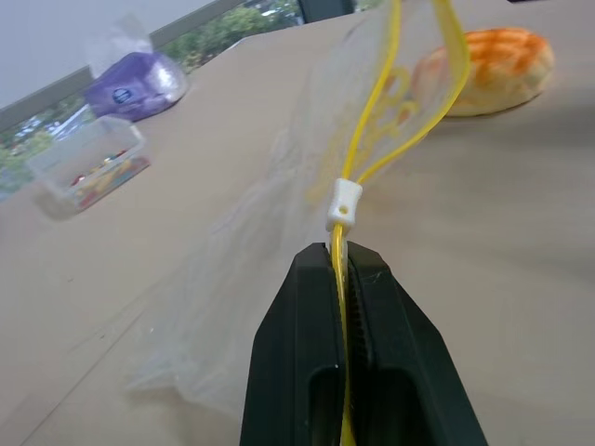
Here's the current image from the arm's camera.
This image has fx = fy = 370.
1. Find the depth of the purple tissue pack near (136,84). Measure in mm.
506
2. Tell me the distance from the camera to the point at (319,246). Measure in mm.
89
3. Where along the depth axis is the point at (393,307), counting from the camera, in mm?
68
4. How far does the purple tissue pack near (136,84) sit from the point at (218,60), in mm?
184
5. For my depth test, please say which of the point at (360,414) and the point at (138,299) is the farther object.
point at (138,299)
6. The point at (135,322) or the point at (237,18): which one is nearer the camera?
point at (135,322)
